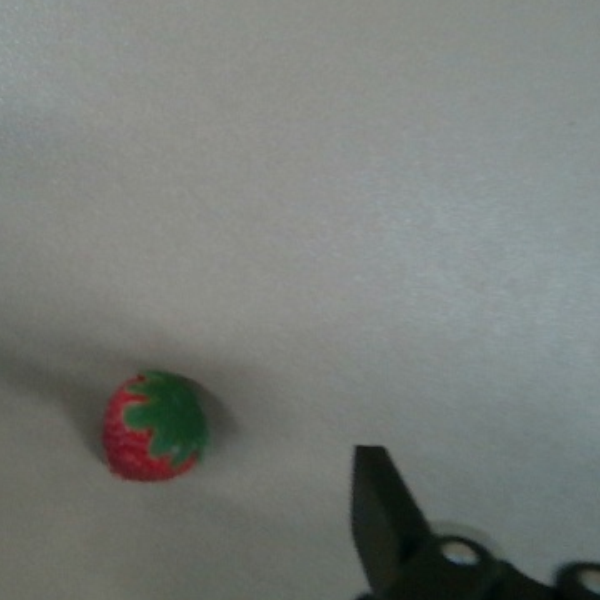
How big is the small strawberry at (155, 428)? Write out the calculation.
Physical size ≈ 3.1 cm
Edge pixels: (155, 370), (155, 480)
Size in pixels = 480 − 370 = 110 px
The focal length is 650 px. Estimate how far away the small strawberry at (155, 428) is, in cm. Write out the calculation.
Depth = focal length × physical size ÷ size in pixels = 650 × 3.1 ÷ 110 = 18.3 cm
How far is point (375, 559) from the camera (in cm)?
12.9
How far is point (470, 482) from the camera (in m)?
0.208
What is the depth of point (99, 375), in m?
0.202
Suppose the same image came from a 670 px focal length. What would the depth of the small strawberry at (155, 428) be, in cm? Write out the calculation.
Depth = focal length × physical size ÷ size in pixels = 670 × 3.1 ÷ 110 = 18.9 cm
